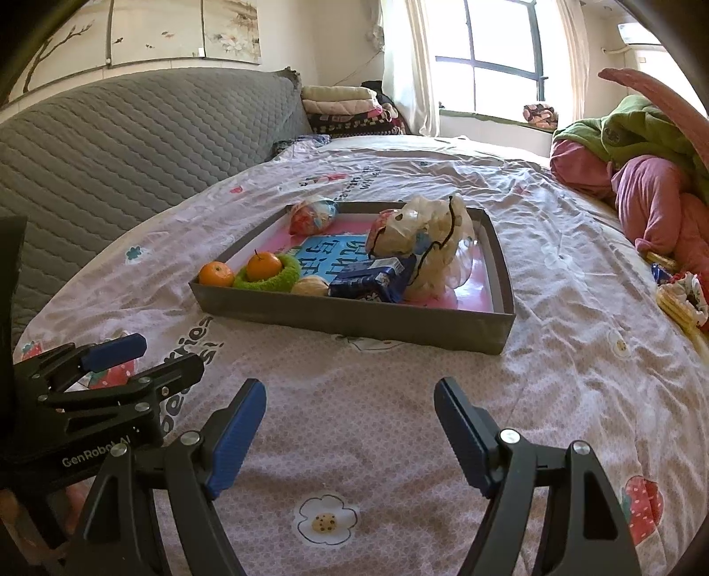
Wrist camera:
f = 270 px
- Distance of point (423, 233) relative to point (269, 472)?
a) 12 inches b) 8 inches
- b) 8 inches
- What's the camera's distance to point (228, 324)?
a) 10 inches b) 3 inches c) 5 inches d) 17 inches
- a) 10 inches
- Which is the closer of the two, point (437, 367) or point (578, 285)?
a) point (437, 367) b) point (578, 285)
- a) point (437, 367)
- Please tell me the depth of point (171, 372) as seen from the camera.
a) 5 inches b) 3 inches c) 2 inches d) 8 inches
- a) 5 inches
